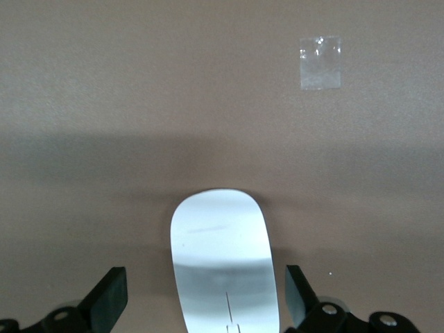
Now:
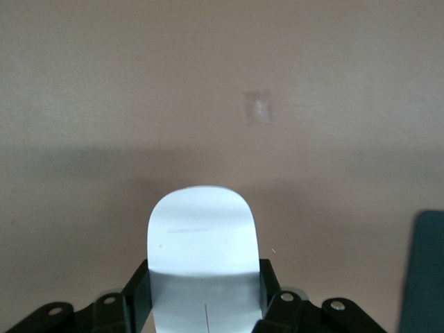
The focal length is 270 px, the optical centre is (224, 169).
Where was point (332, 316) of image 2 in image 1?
on the gripper
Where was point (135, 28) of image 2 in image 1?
out of view
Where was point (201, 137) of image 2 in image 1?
[235, 104]
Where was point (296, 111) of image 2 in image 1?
[378, 69]
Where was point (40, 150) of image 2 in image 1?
out of view
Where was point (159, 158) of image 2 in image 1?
[172, 134]
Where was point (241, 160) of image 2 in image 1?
[291, 141]
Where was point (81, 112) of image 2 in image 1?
[57, 61]
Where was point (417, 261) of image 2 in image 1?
out of view
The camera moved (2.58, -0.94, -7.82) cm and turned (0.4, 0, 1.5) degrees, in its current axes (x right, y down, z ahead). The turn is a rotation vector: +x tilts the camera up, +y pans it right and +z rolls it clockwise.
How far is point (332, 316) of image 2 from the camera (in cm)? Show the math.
Match in image 1: it moves with the camera, so can't triangulate
Estimated depth ≈ 9.8 cm
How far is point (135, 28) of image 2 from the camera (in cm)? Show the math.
Match in image 1: out of view, so can't triangulate
Estimated depth ≈ 22.6 cm
